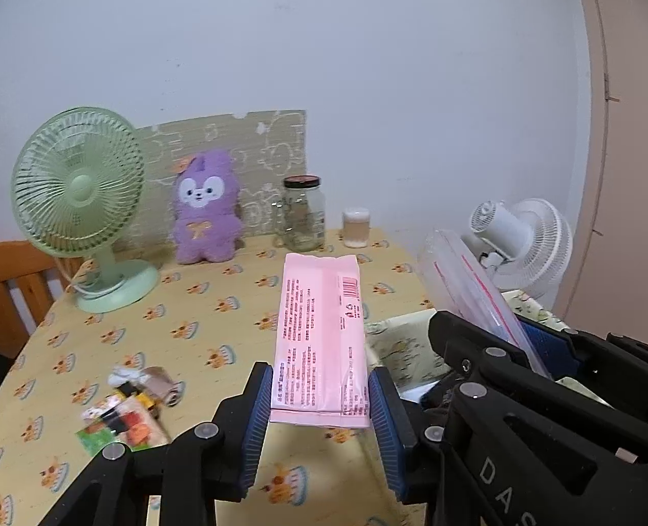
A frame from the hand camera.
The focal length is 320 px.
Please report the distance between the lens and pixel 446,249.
Its depth is about 14.0 centimeters.

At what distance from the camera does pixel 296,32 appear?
Its depth is about 54.5 centimeters.

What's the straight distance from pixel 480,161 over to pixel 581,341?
Around 82.7 centimeters.

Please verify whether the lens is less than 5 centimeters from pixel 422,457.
no

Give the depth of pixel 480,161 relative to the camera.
78.2 centimeters.

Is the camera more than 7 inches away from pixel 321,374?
no

